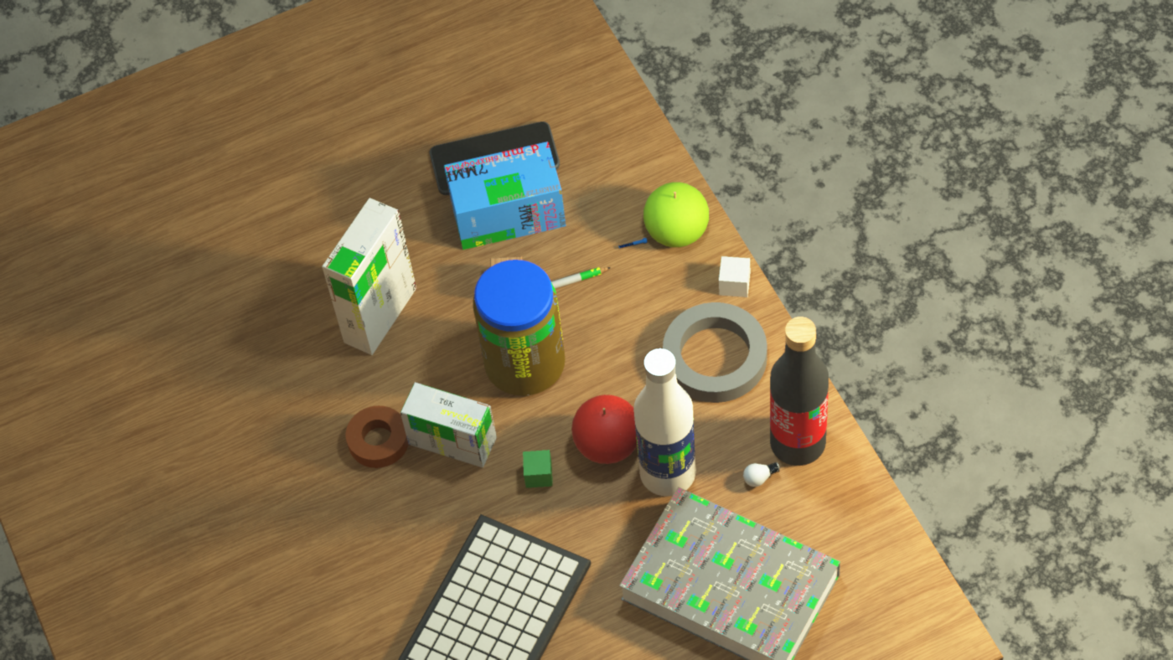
what's the real distance the pen seen at column 579, row 276 to the bulb seen at column 759, row 473
(in metres) Round it.
Taking depth into account, the pen seen at column 579, row 276 and the bulb seen at column 759, row 473 are 0.3 m apart.
Compute the depth of the pen seen at column 579, row 276 in camera coordinates. (in metres) Round it.
From the lens, the pen seen at column 579, row 276 is about 2.7 m away.
What's the straight distance from the surface at column 622, row 445 over to the surface at column 664, row 90 in metres? Round it.
The Euclidean distance from the surface at column 622, row 445 to the surface at column 664, row 90 measures 1.4 m.
What's the spatial distance between the surface at column 668, row 457 and the surface at column 660, row 276 in metres? Round it.
Straight-line distance, the surface at column 668, row 457 to the surface at column 660, row 276: 0.3 m.
